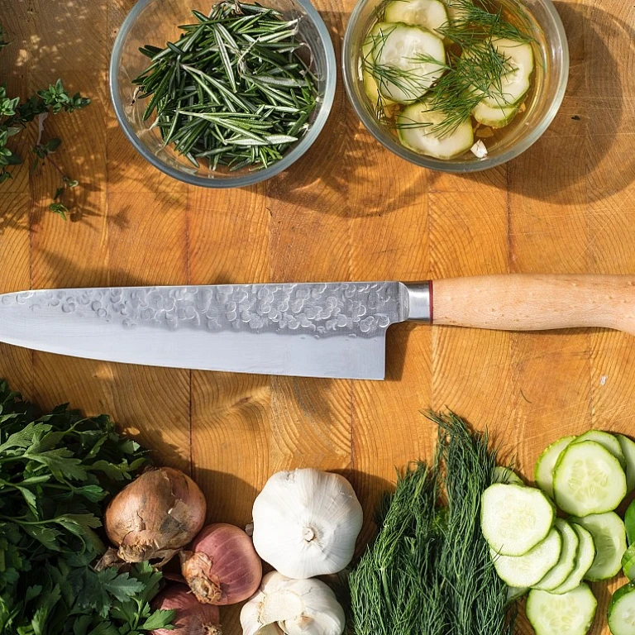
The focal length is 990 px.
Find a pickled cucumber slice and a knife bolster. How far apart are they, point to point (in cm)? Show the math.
Pickled cucumber slice: at (405, 60), depth ≈ 48.6 cm
Knife bolster: at (418, 301), depth ≈ 50.5 cm
Gap in the image plane ≈ 11.9 cm
Depth gap = 50.5 - 48.6 = 1.9 cm
Total distance = √(gap in the image plane² + depth gap²) = √(11.9² + 1.9²) = 12.1 cm
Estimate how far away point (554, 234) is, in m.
0.531
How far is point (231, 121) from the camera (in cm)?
49.1
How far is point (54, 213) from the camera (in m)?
0.535
